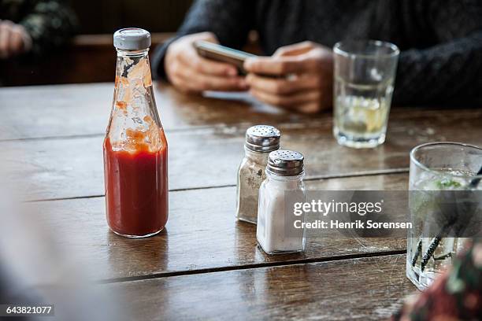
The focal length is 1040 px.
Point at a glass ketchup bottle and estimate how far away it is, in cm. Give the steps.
Pixel: (135, 145)
Edge pixels: (132, 28), (137, 236)
Apparent size = √((137 - 132)² + (236 - 28)²) = 208 px
Actual size ≈ 19.6 cm
Depth = focal length · actual size / apparent size = 1040 · 19.6 / 208 = 98.0 cm
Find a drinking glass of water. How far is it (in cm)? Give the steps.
Pixel: (363, 91)
Edge pixels: (357, 147), (368, 40)
Apparent size = √((368 - 357)² + (147 - 40)²) = 108 px
Actual size ≈ 13.4 cm
Depth = focal length · actual size / apparent size = 1040 · 13.4 / 108 = 129.0 cm
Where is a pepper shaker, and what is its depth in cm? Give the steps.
Pixel: (254, 169)
Edge pixels: (242, 220), (265, 125)
Apparent size = √((265 - 242)² + (220 - 125)²) = 98 px
Actual size ≈ 9.7 cm
Depth = focal length · actual size / apparent size = 1040 · 9.7 / 98 = 102.9 cm
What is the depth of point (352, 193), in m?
1.112
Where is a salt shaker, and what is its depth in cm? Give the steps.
Pixel: (274, 204)
Edge pixels: (277, 252), (285, 150)
Apparent size = √((285 - 277)² + (252 - 150)²) = 102 px
Actual size ≈ 9.5 cm
Depth = focal length · actual size / apparent size = 1040 · 9.5 / 102 = 96.9 cm
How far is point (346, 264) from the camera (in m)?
0.971
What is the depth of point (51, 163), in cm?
117.9
